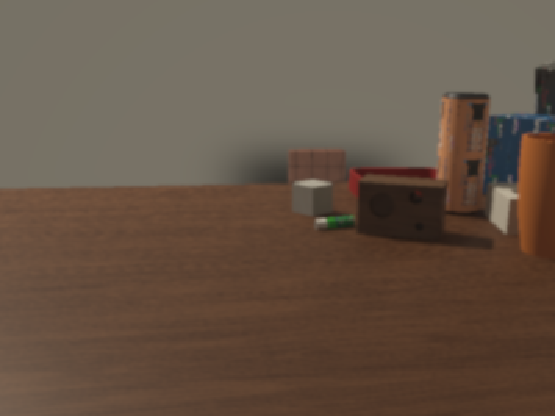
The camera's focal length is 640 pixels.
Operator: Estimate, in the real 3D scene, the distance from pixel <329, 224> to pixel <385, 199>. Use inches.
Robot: Approx. 2.5in
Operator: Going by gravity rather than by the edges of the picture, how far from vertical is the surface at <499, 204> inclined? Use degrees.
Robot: Approx. 1 deg
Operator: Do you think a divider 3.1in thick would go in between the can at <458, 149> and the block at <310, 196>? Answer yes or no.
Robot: Yes
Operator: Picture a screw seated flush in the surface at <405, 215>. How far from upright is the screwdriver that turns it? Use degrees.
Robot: Approx. 90 deg
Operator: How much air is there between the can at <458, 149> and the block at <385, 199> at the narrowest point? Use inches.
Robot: Approx. 2.9in
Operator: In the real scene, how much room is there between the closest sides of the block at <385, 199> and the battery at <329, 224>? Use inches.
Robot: Approx. 0.3in
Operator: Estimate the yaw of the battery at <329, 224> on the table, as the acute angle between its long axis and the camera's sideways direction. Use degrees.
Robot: Approx. 24 deg
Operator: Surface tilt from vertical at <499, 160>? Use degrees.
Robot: Approx. 0 deg
